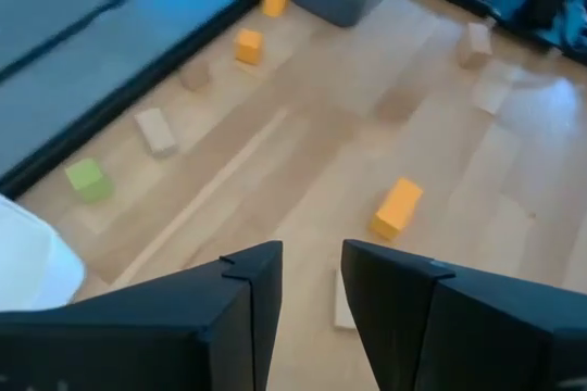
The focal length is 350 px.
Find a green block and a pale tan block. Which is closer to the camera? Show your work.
Green block: pixel (92, 185), depth ≈ 36.2 cm
Pale tan block: pixel (152, 124), depth ≈ 41.6 cm
Comparison: 36.2 < 41.6
Closer to the camera: green block
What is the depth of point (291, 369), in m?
0.318
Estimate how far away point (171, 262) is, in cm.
35.5
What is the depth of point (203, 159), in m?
0.415
